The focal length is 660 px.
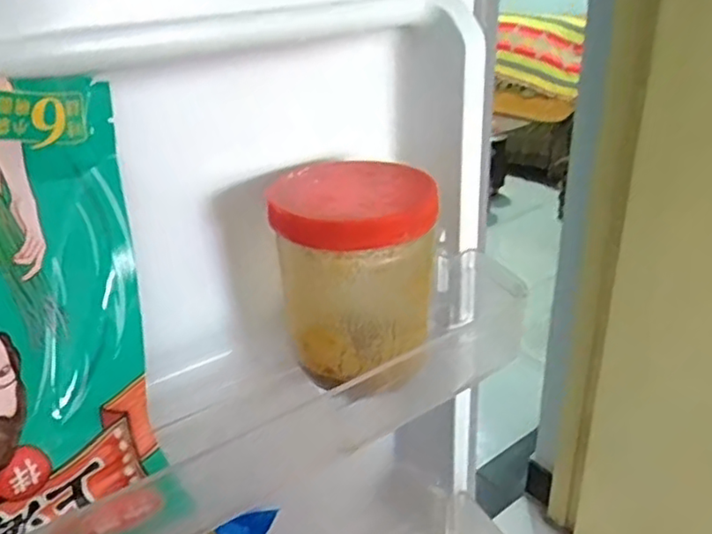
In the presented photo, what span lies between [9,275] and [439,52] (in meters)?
0.23

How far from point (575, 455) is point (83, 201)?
1629mm

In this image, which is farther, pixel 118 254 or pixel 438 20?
pixel 438 20

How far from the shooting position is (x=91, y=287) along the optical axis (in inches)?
11.25

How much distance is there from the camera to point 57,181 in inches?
10.91

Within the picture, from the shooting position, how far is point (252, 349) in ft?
1.25

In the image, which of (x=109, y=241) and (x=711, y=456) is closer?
(x=109, y=241)

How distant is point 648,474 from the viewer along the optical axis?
3.840 ft

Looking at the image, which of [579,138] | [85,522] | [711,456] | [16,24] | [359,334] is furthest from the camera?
[579,138]

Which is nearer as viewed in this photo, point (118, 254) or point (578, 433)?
point (118, 254)

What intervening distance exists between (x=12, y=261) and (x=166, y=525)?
125 millimetres

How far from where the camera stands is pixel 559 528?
175.5 centimetres

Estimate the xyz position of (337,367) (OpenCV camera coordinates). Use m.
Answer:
(-0.009, 0.050, 0.330)

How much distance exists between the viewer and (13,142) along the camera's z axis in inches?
10.10

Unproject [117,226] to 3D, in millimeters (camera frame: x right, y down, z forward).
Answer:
(-105, -18, 291)

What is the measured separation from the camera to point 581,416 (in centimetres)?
160.1

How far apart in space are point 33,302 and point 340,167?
0.16 meters

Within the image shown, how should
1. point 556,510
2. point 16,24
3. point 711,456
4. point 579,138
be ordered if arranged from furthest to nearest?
point 556,510, point 579,138, point 711,456, point 16,24

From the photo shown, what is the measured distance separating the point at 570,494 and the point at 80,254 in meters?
1.71

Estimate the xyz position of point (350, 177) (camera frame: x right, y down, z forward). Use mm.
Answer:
(-3, -46, 337)

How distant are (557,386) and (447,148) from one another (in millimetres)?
1370

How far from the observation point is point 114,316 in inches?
11.46

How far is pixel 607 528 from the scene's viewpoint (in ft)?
4.56
